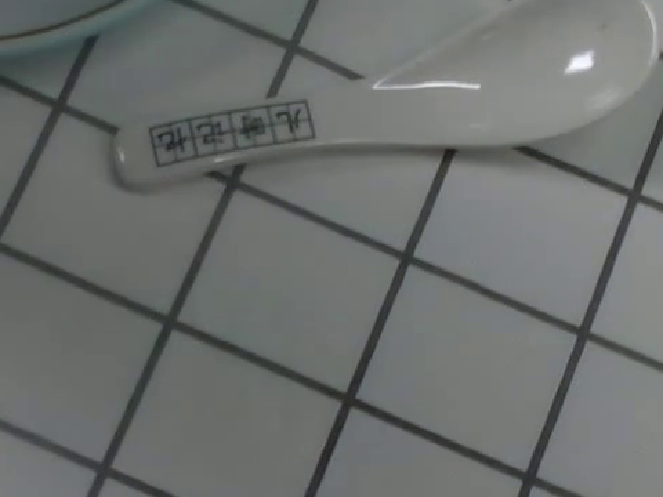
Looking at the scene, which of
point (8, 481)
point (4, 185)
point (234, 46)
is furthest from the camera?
point (234, 46)

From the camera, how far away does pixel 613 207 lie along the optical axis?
33.6cm

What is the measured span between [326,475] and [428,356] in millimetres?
40

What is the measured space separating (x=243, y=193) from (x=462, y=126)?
0.06m

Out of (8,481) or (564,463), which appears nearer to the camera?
(8,481)

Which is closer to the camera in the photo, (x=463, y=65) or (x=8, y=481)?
(x=8, y=481)

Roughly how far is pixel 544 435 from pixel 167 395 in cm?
9.4

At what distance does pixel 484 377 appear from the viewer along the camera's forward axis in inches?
12.44

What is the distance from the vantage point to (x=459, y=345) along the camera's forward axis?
31.7cm

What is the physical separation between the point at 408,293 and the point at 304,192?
0.121 ft

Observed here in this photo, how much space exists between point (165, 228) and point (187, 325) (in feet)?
0.08

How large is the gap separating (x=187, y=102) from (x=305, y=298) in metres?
0.06

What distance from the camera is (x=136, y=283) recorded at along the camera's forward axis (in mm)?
308

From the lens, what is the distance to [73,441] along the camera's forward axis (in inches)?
11.56

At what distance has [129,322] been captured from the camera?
0.30 metres

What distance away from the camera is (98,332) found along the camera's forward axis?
0.30m

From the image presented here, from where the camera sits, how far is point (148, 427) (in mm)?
298

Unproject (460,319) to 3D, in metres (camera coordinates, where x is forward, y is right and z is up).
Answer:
(0.320, 0.032, -0.018)

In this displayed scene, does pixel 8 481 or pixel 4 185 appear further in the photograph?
pixel 4 185

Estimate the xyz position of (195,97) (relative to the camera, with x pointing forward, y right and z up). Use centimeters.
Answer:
(32.5, -3.5, 3.9)

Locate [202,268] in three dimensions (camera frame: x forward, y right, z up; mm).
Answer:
(312, -32, -5)

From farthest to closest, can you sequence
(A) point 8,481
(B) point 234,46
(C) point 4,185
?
(B) point 234,46 → (C) point 4,185 → (A) point 8,481

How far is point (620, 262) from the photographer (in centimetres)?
33.1
